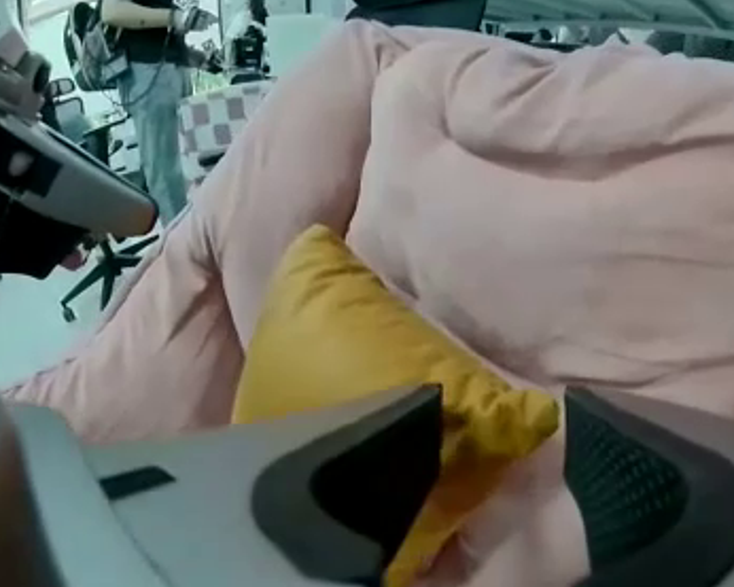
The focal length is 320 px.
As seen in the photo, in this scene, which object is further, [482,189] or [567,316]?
[482,189]

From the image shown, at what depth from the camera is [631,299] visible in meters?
0.11

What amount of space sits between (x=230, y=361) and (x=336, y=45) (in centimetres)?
35.4

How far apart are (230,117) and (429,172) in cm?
129.5

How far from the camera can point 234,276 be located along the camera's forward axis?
1.139 ft

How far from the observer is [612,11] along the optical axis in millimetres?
540

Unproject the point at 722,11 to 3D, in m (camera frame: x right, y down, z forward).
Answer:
(0.710, -0.610, 0.225)

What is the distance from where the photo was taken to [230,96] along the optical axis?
1.15m

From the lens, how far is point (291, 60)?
121.9 centimetres

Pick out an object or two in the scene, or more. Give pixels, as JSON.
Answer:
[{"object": "cushion", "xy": [334, 327]}]

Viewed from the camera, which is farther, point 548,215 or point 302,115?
point 302,115

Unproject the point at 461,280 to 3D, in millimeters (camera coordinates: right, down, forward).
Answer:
(59, -7, 199)

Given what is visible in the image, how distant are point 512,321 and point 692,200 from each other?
114 millimetres

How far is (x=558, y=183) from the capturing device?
129 millimetres

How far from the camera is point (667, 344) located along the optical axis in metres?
0.10

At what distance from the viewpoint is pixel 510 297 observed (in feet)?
0.54

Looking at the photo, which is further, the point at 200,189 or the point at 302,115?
the point at 200,189

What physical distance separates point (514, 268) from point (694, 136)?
0.11m
